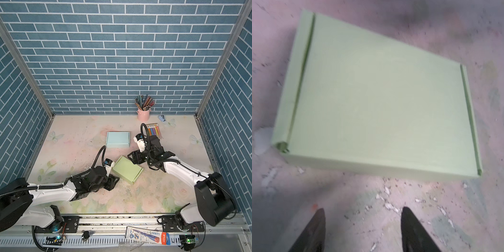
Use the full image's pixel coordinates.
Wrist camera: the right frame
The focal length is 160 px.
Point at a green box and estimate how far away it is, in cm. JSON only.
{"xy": [376, 99], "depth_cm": 11.8}
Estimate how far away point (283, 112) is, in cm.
9.6
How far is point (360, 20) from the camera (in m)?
0.197
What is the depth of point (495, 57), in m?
0.271
